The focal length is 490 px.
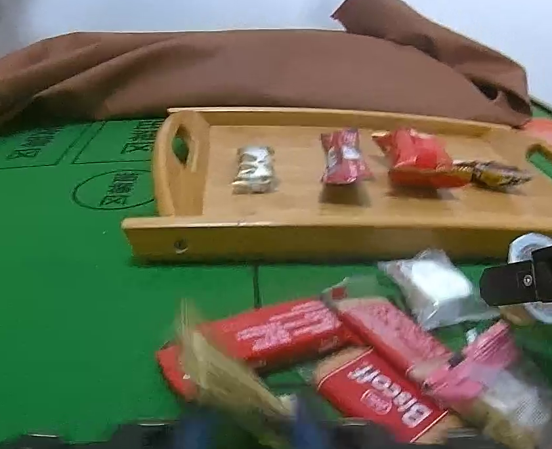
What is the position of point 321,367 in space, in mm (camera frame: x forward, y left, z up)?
(206, -20, -62)

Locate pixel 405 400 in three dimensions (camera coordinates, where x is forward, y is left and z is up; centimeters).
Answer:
(18.7, -5.4, -7.1)

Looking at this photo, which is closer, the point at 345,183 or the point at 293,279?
the point at 293,279

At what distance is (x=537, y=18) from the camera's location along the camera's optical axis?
1.034m

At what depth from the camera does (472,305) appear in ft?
0.762

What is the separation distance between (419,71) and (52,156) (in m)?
0.478

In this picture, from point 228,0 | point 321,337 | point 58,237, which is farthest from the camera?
point 228,0

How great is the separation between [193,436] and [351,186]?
0.291 meters

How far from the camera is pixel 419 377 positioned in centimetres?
19.0

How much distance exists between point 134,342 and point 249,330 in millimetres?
58

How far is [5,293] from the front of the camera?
0.819 feet

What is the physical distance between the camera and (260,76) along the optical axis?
22.03 inches

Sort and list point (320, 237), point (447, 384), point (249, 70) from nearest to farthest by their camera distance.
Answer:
point (447, 384) → point (320, 237) → point (249, 70)

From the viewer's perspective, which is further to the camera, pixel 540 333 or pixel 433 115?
pixel 433 115

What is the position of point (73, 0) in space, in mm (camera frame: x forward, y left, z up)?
(970, 449, 523)

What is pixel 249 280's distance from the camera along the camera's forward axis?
0.894 feet

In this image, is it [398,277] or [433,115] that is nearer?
[398,277]

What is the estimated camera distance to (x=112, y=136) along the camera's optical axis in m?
0.499

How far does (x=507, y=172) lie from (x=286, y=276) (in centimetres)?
22.2

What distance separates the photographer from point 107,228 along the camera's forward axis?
12.64 inches

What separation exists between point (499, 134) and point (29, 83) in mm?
528

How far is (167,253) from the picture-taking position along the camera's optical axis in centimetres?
27.7

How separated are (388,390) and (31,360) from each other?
163 mm
